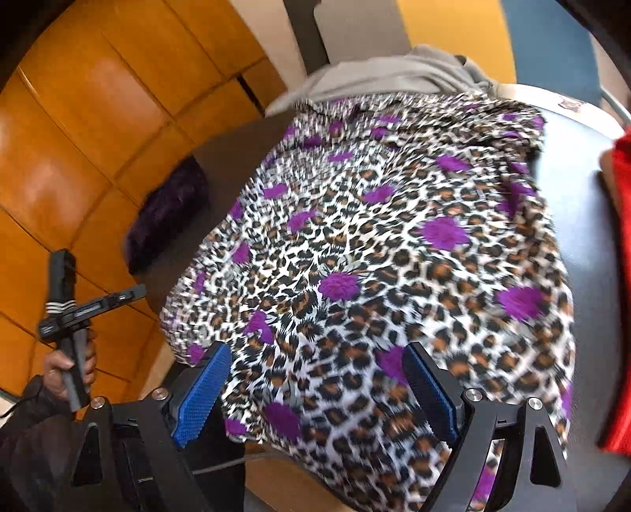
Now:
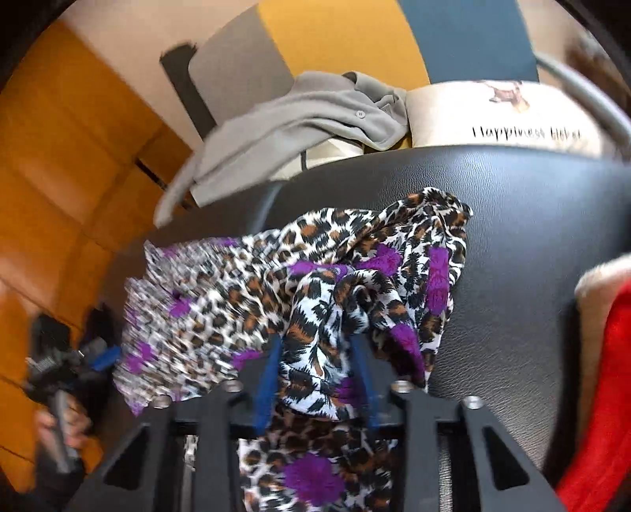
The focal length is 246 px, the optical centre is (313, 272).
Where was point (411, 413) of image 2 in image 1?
on the gripper
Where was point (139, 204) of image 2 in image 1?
[226, 114]
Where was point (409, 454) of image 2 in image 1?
on the gripper
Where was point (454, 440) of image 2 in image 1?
on the gripper
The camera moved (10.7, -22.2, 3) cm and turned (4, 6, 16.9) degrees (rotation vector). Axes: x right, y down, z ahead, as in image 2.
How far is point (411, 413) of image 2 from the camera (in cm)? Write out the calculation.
Same point in image 1: it moves with the camera, so can't triangulate
Depth by eye ~ 6.0 cm
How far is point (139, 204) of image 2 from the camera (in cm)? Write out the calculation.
Same point in image 1: (226, 114)
Lens distortion: too large to triangulate
Depth by eye ~ 95.7 cm
